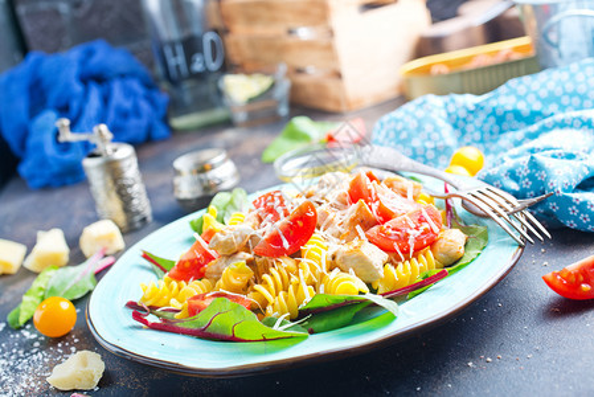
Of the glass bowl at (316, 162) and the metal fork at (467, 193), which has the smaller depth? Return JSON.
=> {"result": "metal fork"}
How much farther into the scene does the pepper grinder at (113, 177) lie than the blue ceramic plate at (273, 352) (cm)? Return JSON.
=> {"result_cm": 26.1}
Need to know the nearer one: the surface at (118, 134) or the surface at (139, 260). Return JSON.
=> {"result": "surface at (139, 260)"}
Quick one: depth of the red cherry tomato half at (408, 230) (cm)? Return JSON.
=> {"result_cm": 57.8}
